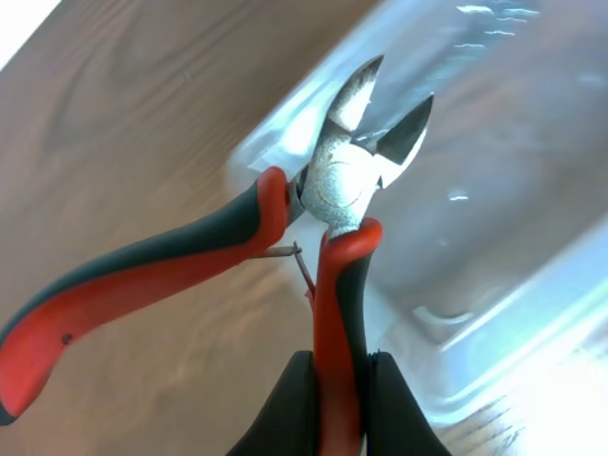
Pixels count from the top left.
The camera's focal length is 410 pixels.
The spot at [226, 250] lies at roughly 81 mm from the camera.
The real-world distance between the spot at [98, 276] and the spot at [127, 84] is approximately 352 mm.
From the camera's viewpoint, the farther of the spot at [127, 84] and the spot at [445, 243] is the spot at [127, 84].
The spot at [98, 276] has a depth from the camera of 86 mm.
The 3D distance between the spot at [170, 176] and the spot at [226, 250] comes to 307 mm.
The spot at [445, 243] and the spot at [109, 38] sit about 352 mm from each other.
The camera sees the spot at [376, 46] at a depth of 314 mm.
